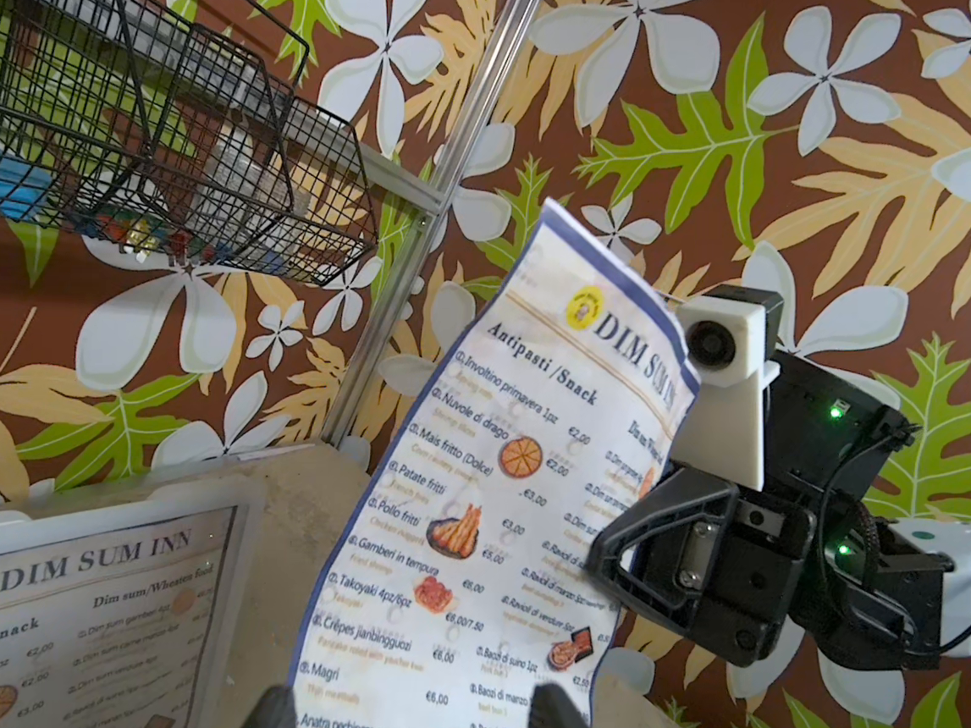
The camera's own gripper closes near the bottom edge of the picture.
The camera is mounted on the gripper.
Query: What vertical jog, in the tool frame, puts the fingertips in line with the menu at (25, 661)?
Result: down by 3.8 in
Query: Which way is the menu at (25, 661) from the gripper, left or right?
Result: left
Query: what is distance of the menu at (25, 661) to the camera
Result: 8.5 in
